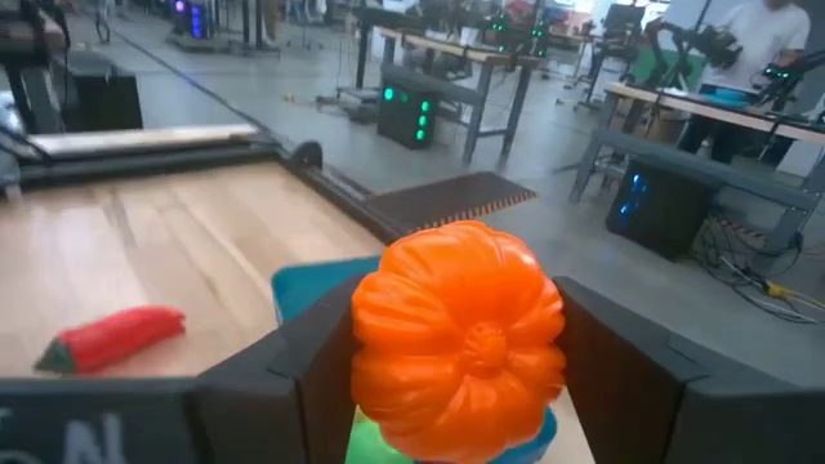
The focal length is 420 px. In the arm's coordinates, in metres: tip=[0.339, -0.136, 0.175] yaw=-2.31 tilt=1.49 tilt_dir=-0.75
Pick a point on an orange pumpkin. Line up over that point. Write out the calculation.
Orange pumpkin: pixel (459, 342)
Spot straight below the gripper: (450, 299)
Gap right in the picture ≈ -0.001 m
Gap up in the picture ≈ -0.025 m
Picture right, in the arm's axes = (cos(yaw), sin(yaw)) = (cos(-2.31), sin(-2.31)) = (-0.674, -0.739)
Picture up, in the arm's axes = (-sin(yaw), cos(yaw)) = (0.739, -0.674)
Move = gap right * picture right + gap up * picture up = -0.001 * (-0.674, -0.739) + (-0.025) * (0.739, -0.674) = (-0.018, 0.018) m
Goal = tip + move = (0.339, -0.136) + (-0.018, 0.018) = (0.321, -0.118) m
Distance to move = sqrt((-0.018)^2 + 0.018^2) = 0.025 m
Lined up before moving (within 0.02 m)? 0.025 >= 0.02, so no
